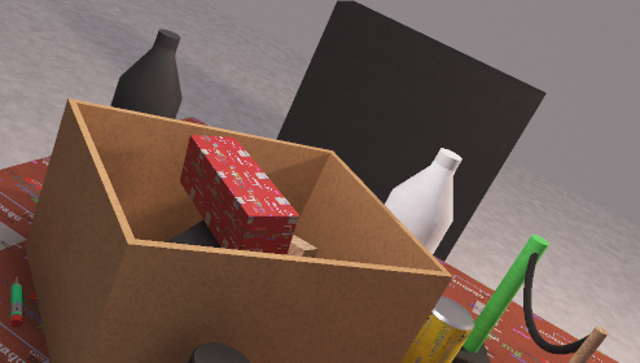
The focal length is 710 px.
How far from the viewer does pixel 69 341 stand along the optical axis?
27.55 inches

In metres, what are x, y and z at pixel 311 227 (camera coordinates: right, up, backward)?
(-0.013, -0.068, -1.058)

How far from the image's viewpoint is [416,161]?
8.648 feet

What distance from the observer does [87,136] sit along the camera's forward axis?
0.754m

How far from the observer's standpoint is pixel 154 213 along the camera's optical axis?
0.958 metres

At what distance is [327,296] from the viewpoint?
2.489 ft

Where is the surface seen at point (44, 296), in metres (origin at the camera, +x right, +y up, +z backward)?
(-0.321, -0.134, -0.795)

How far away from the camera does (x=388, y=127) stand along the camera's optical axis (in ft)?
8.677

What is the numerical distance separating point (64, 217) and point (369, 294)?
0.353 m

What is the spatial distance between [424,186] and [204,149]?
0.946 ft

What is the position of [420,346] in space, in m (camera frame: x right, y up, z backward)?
(0.139, -0.231, -1.007)

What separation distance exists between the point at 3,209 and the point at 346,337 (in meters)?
0.513

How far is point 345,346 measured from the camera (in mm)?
820

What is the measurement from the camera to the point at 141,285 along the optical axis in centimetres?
63.6

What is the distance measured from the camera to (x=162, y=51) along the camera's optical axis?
2.947 ft

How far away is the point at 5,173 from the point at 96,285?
47.8cm
